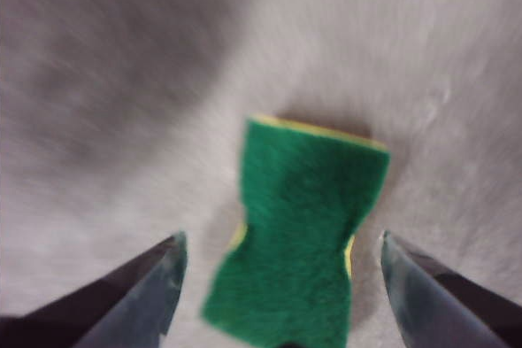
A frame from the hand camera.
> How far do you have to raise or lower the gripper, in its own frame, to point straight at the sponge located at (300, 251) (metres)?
0.027m down.
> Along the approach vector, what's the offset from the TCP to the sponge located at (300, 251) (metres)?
0.035m.
